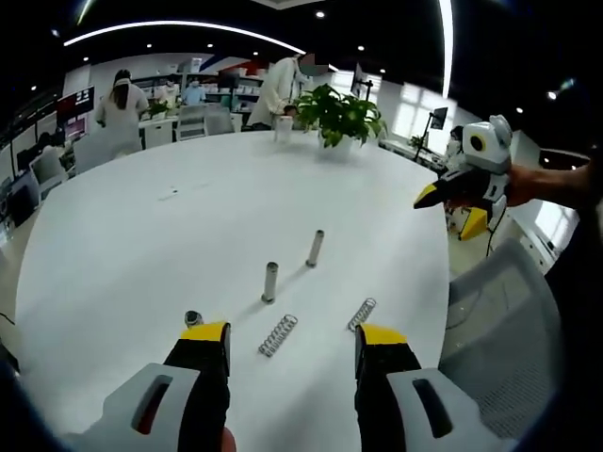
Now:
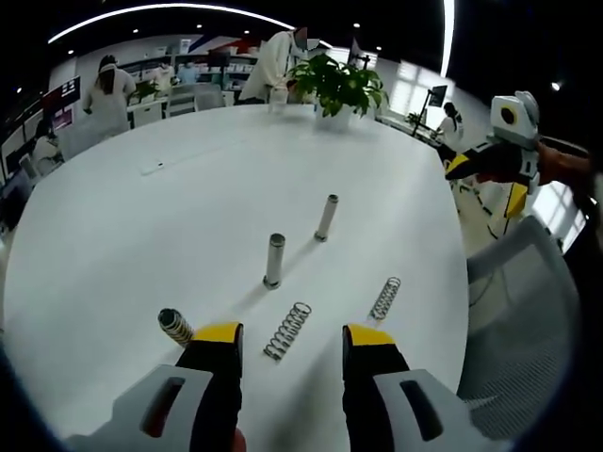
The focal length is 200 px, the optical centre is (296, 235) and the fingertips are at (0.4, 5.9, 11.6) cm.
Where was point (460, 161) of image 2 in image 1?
[428, 191]
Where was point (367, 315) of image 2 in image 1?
[345, 328]
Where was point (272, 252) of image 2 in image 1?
[269, 276]
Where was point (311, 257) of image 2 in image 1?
[302, 280]
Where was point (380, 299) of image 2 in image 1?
[357, 315]
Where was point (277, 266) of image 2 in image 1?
[272, 286]
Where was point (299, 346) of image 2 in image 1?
[288, 347]
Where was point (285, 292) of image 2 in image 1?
[279, 306]
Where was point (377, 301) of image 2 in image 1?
[354, 317]
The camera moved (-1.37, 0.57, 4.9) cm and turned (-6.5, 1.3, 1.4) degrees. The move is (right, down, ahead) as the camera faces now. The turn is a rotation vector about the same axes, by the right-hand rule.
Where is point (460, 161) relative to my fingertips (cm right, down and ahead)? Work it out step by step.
Same point in image 1: (428, 191)
Lens distortion: too large to triangulate
Depth by eye ≈ 18.0 cm
Right of the camera ≈ 21.2 cm
Down from the camera ≈ -9.5 cm
Offset = (right, down, depth) − fingertips = (21.2, -9.5, 18.0) − (0.4, 5.9, 11.6) = (20.8, -15.4, 6.4) cm
Is that point where the fingertips would close? no
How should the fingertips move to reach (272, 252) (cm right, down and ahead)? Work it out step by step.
Same point in image 1: (269, 276)
Lens distortion: small
Corrected for the turn = (269, 276) rotated by (6.5, -1.3, -1.4) degrees = (266, 254)
Shift in x = 266 − 272 = -6 px, too small to triangulate
Depth by eye ≈ 14.7 cm
Right of the camera = (x − centre x) × depth / focal length = (272 − 296) × 14.7 / 200 = -1.8 cm
Down from the camera = (y − centre y) × depth / focal length = (252 − 235) × 14.7 / 200 = 1.2 cm
Offset = (right, down, depth) − fingertips = (-1.8, 1.2, 14.7) − (0.4, 5.9, 11.6) = (-2.2, -4.7, 3.1) cm
Is that point where the fingertips would close? no
